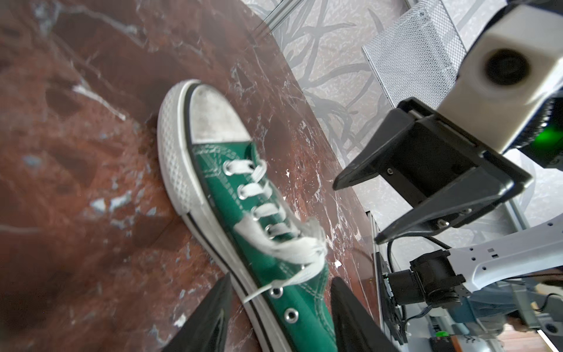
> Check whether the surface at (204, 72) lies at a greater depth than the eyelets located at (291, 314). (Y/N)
Y.
